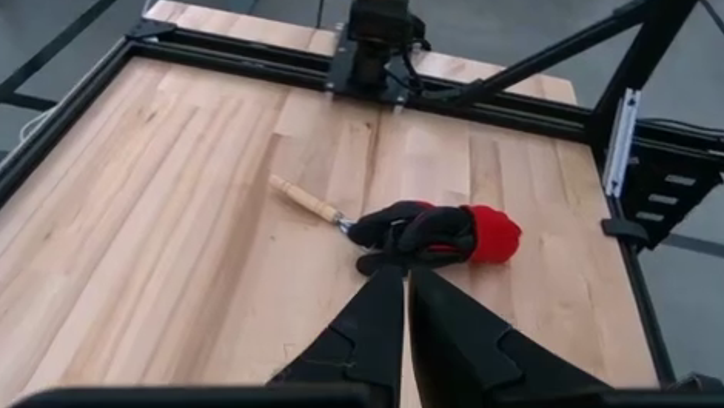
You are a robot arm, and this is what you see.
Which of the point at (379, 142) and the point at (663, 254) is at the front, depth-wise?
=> the point at (379, 142)
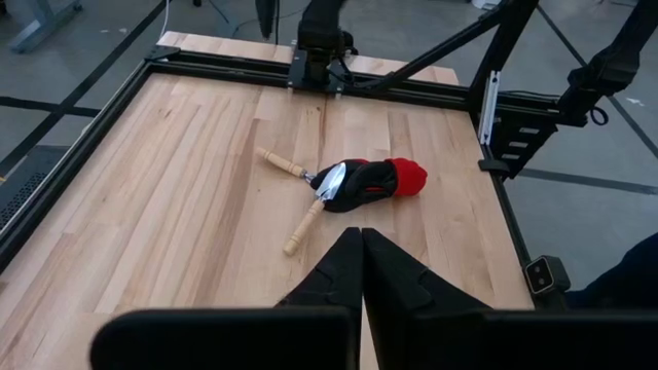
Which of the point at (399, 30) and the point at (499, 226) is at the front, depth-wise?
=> the point at (499, 226)
